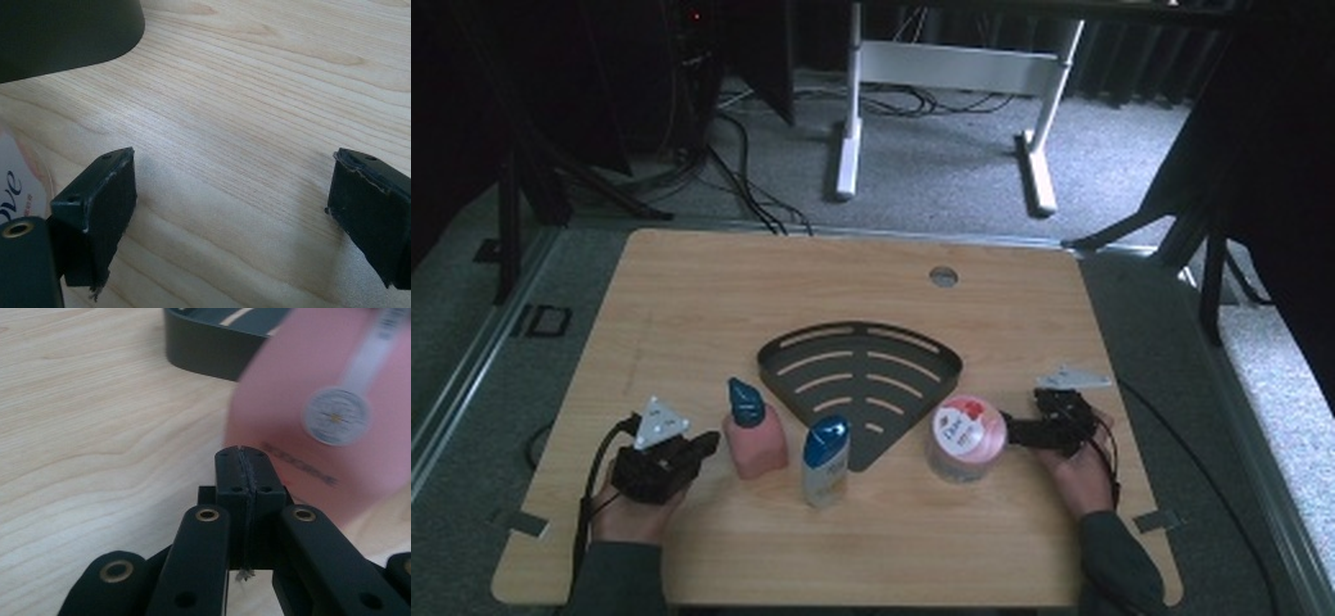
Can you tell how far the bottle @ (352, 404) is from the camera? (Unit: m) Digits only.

0.102

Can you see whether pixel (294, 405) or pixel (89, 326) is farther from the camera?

pixel (89, 326)

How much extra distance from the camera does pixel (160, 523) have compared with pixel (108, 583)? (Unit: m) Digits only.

0.094

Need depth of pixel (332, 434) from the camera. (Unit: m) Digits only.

0.105

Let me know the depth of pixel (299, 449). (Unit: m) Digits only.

0.114

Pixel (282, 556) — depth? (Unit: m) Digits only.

0.076

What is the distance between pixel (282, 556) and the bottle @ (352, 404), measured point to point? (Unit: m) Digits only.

0.064

